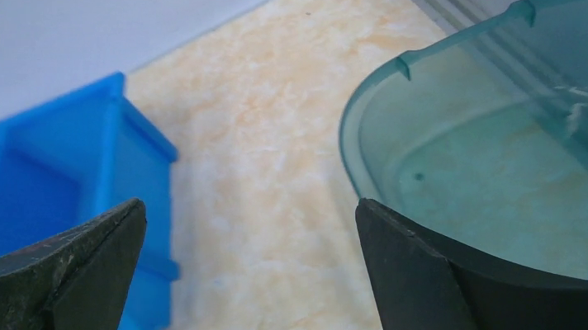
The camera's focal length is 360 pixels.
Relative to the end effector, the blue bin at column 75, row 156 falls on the left.
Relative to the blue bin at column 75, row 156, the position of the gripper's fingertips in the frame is lower.
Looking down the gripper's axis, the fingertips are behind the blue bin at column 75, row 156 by 0.186 m.
